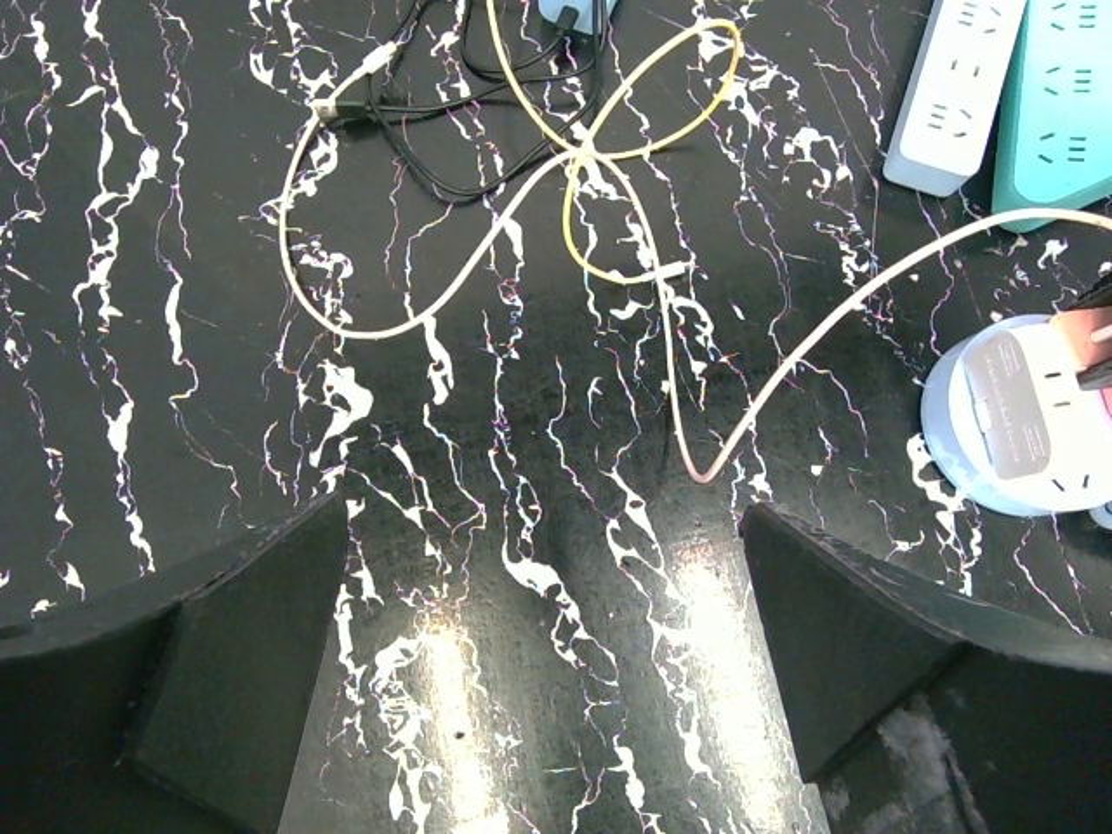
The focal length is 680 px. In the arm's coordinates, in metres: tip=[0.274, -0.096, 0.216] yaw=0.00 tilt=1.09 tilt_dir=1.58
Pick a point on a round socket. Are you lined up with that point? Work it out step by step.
Round socket: at (1017, 428)
Going straight down, the gripper lands at: (558, 551)
Offset right in the image ≈ 0.197 m
Offset up in the image ≈ 0.051 m
Image right, in the arm's axes = (cos(yaw), sin(yaw)) = (cos(0.00), sin(0.00)) = (1.000, 0.000)
Image up, in the arm's axes = (-sin(yaw), cos(yaw)) = (0.000, 1.000)
Move = offset right · image right + offset up · image up = 0.197 · (1.000, 0.000) + 0.051 · (0.000, 1.000) = (0.197, 0.051) m
Target = tip + move = (0.274, -0.096) + (0.197, 0.051) = (0.471, -0.045) m
Length of the move = √(0.197² + 0.051²) = 0.203 m
Lined up (within 0.02 m)? 0.203 ≥ 0.02, so no
